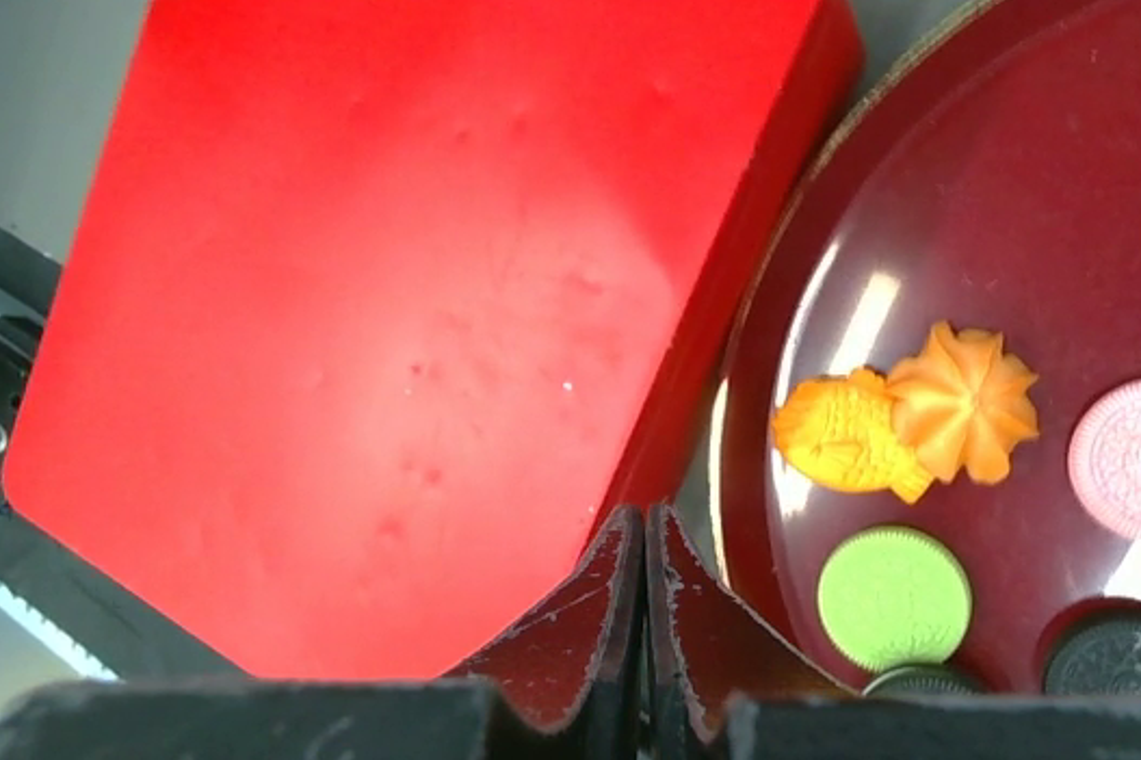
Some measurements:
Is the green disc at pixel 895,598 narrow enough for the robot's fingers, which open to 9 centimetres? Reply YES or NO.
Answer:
YES.
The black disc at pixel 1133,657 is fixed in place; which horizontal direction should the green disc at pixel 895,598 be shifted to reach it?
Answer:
Right.
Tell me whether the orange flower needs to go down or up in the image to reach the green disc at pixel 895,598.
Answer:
Down.
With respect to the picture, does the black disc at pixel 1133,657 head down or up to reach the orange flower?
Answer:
Up.
